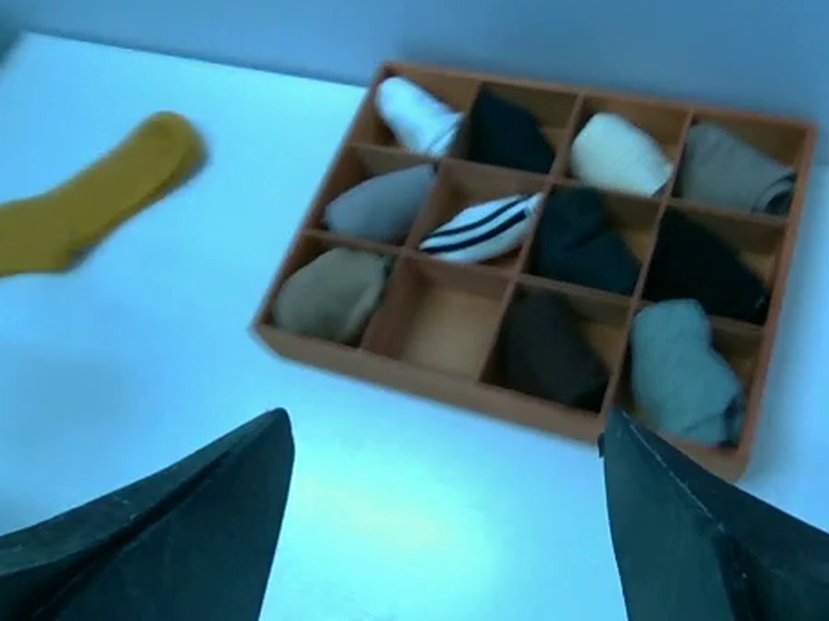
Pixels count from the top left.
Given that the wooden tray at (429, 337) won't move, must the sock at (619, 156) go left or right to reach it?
left
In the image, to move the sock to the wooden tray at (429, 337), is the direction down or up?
down
